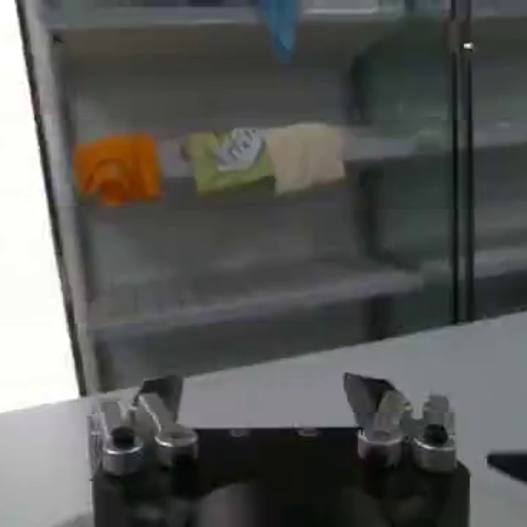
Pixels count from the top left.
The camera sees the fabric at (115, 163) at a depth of 104.9 cm.
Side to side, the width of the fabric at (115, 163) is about 18.1 cm.
